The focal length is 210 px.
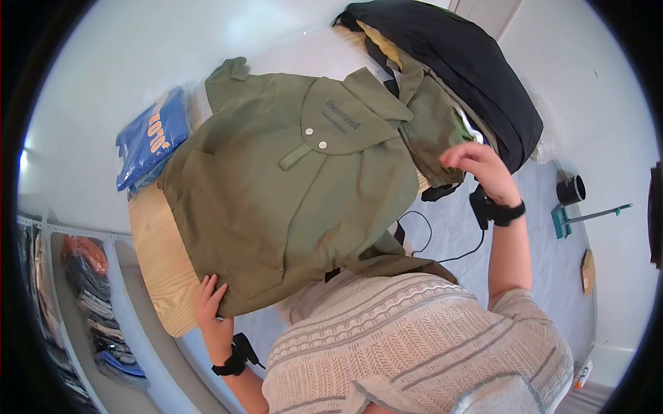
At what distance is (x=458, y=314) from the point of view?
17.7 cm

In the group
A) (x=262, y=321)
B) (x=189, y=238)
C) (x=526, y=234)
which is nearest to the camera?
(x=526, y=234)

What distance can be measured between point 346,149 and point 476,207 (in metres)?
0.25

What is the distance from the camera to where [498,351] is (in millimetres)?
122

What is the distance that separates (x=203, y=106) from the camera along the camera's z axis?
1.326 ft

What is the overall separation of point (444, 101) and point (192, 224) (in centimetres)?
57.4

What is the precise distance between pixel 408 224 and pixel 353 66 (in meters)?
0.87

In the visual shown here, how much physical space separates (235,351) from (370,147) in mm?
461

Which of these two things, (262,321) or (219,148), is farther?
(262,321)

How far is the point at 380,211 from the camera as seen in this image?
32.9 centimetres

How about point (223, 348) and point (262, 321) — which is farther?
point (262, 321)

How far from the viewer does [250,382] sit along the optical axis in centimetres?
25.8

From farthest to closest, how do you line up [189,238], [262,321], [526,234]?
[262,321] > [189,238] > [526,234]

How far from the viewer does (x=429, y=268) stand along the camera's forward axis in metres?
0.35

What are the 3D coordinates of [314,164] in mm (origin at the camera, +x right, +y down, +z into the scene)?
(-51, -92, 376)

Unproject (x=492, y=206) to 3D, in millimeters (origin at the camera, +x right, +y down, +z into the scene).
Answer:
(251, -14, 292)

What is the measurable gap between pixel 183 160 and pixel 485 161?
1.888ft

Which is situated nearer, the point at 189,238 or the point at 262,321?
the point at 189,238

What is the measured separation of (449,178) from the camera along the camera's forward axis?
0.36 metres

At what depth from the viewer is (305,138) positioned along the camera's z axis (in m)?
0.38

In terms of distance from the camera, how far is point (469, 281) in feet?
3.46

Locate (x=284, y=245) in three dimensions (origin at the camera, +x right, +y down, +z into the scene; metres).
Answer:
(-0.098, 0.050, 0.346)

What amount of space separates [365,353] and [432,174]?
12.55 inches
